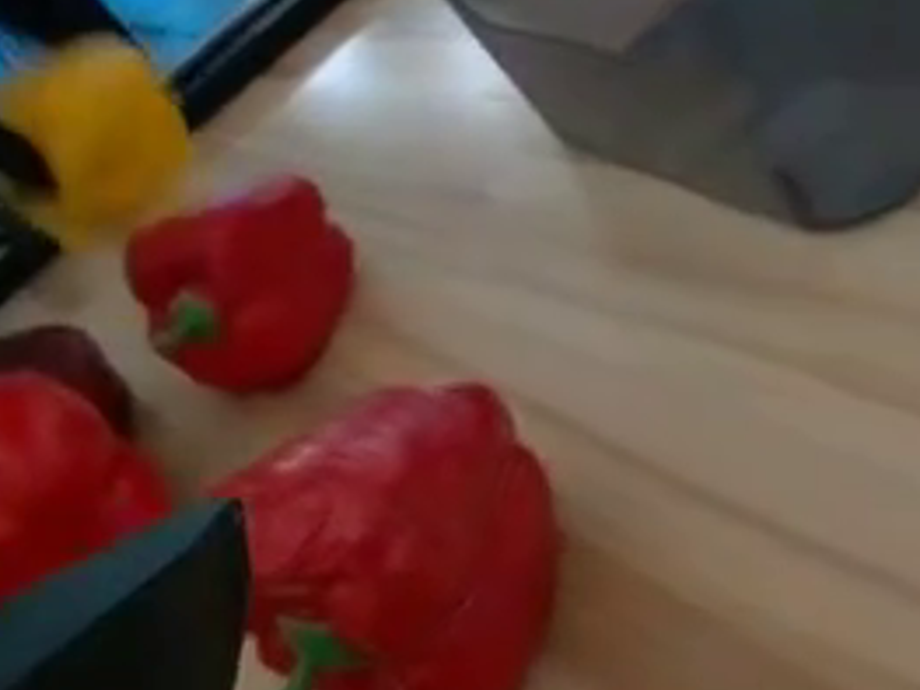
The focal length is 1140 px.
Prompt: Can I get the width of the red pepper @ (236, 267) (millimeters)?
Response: 73 mm

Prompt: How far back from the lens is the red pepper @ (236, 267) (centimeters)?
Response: 37.8 cm

